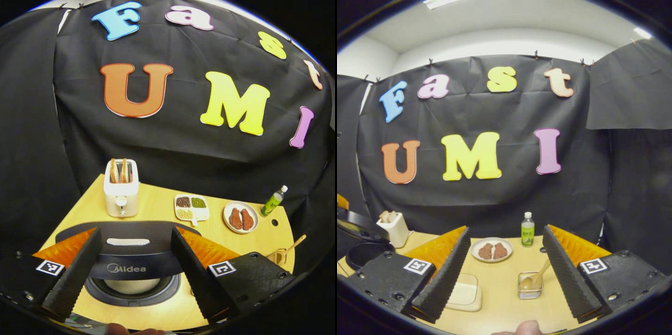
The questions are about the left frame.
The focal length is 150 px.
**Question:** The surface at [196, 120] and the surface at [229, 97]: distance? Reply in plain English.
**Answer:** ~20.7 cm

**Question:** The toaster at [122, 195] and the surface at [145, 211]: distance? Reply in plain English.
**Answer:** ~16.7 cm

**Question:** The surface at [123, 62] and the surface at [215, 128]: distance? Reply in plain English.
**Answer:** ~54.0 cm

